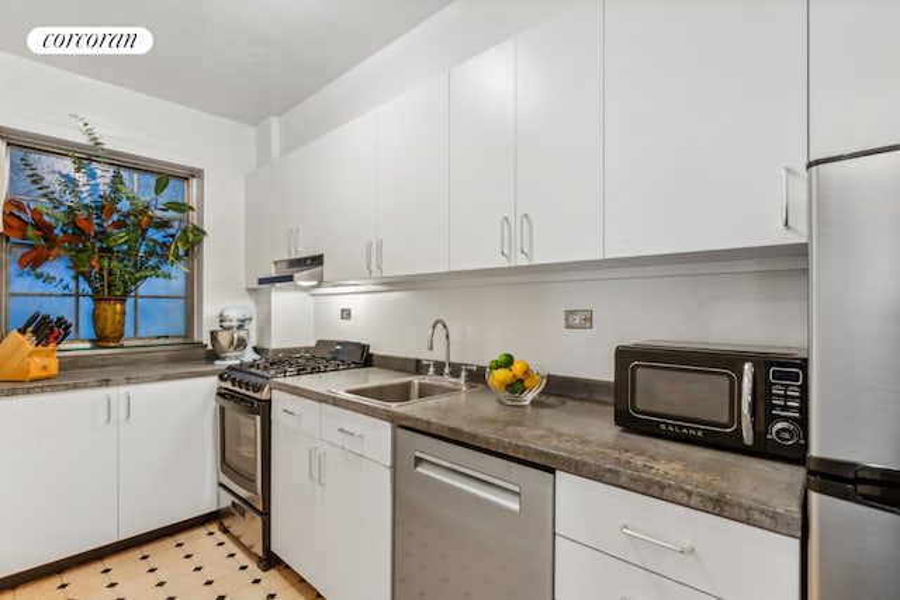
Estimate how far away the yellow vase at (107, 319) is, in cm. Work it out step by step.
Edges: (109, 297), (108, 348)
Physical size ≈ 30.3 cm
Apparent size = √((109 − 108)² + (348 − 297)²) = 51 px
Focal length ≈ 450 px
Depth = focal length × physical size / apparent size = 450 × 30.3 / 51 = 267.4 cm
